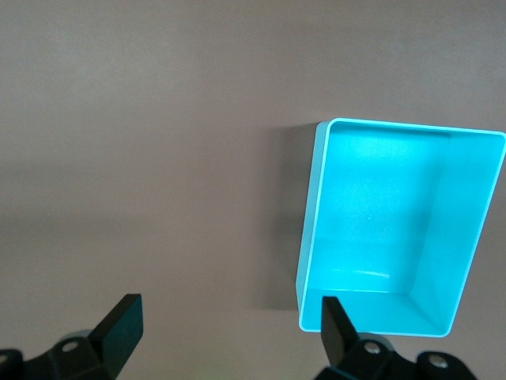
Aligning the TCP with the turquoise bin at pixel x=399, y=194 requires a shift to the right.
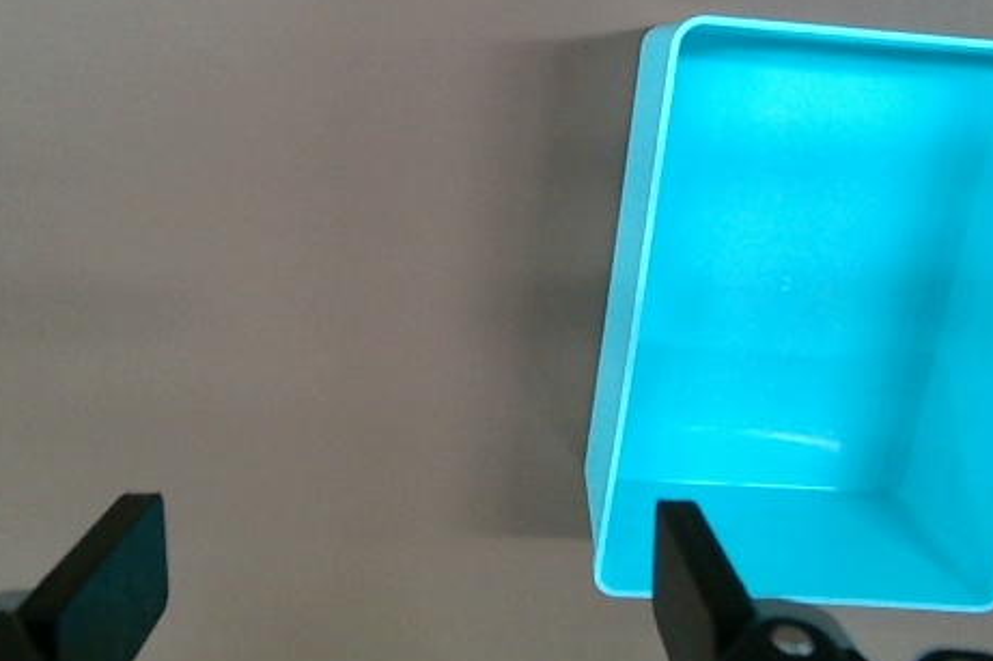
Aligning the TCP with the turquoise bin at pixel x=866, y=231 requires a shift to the right.
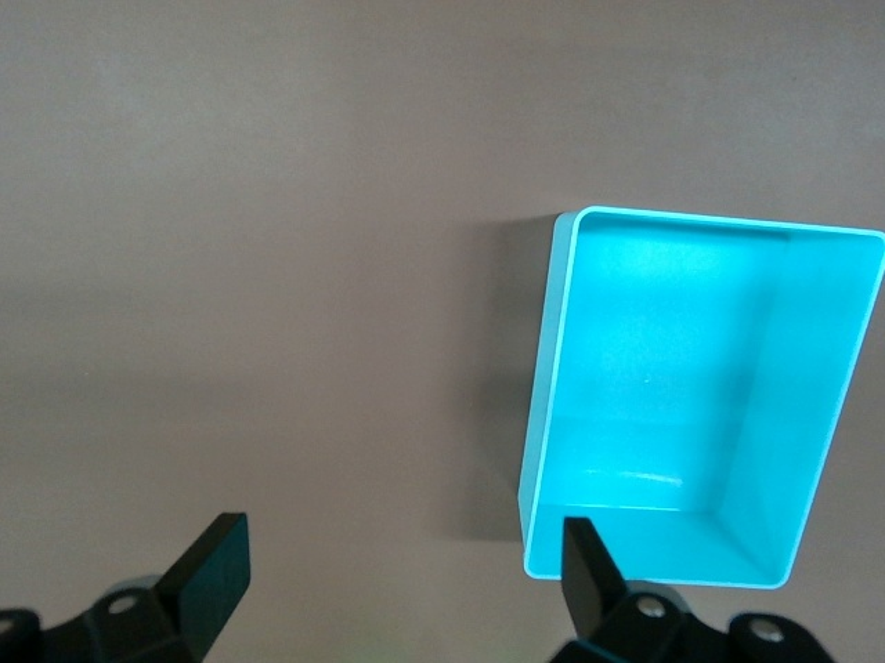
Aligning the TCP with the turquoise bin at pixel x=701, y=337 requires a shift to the right.
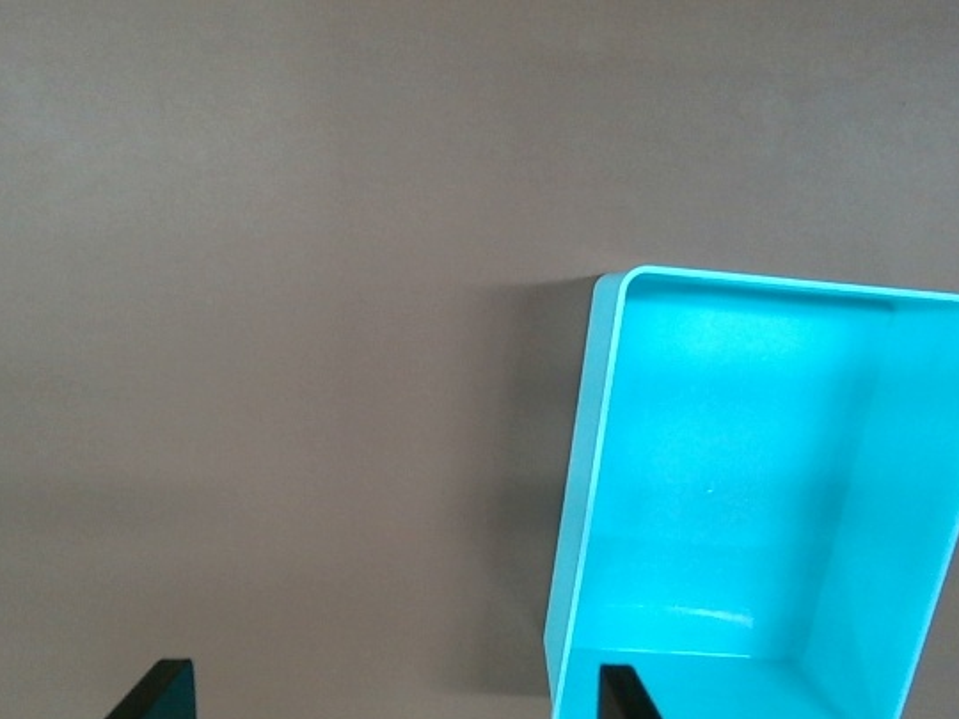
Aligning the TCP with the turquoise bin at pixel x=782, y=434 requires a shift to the right.
